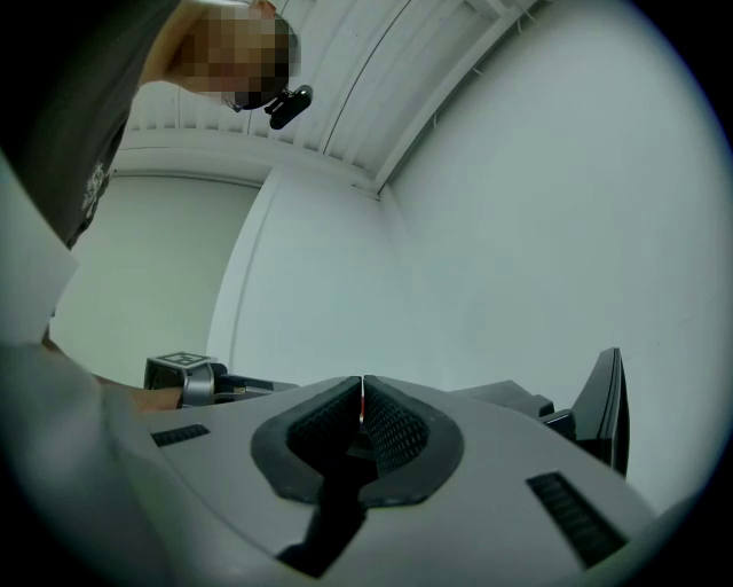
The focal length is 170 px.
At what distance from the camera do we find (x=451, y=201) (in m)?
0.944

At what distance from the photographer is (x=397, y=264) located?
4.127 feet

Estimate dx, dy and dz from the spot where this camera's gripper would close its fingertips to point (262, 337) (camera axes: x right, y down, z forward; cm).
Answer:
(-43.0, 13.9, 56.1)

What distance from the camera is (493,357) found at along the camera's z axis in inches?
25.61

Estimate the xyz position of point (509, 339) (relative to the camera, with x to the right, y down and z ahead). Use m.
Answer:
(0.611, 0.202, 0.604)

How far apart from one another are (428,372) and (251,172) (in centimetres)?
208.3

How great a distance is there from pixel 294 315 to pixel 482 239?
996 millimetres

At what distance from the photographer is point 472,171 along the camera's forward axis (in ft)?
2.657

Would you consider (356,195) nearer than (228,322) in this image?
No

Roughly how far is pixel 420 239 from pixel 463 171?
522 mm

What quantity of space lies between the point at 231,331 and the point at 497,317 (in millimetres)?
1148

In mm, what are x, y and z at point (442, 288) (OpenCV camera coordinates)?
(441, -24, 947)

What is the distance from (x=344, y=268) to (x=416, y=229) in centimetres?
61.1

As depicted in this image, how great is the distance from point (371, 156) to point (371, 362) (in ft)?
6.044

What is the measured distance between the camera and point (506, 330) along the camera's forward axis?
0.619 metres

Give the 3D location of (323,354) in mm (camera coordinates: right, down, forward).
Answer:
(-188, 280, 745)

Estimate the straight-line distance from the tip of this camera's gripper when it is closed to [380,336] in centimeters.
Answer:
83.3

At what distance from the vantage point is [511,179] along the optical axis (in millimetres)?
615

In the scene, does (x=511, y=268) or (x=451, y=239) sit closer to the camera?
(x=511, y=268)

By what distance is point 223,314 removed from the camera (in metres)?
0.627

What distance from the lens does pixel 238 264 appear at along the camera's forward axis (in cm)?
75.4

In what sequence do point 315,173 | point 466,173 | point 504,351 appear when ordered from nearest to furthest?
1. point 504,351
2. point 466,173
3. point 315,173

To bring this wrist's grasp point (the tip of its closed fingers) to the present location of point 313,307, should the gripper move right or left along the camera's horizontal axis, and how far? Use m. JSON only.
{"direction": "left", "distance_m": 0.249}

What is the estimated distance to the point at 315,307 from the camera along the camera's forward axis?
2.744ft

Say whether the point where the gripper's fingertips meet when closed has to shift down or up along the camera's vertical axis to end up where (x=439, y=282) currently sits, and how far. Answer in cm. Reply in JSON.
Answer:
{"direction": "up", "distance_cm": 11.1}

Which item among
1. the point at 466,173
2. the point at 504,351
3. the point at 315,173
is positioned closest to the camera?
the point at 504,351

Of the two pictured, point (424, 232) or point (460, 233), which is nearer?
point (460, 233)
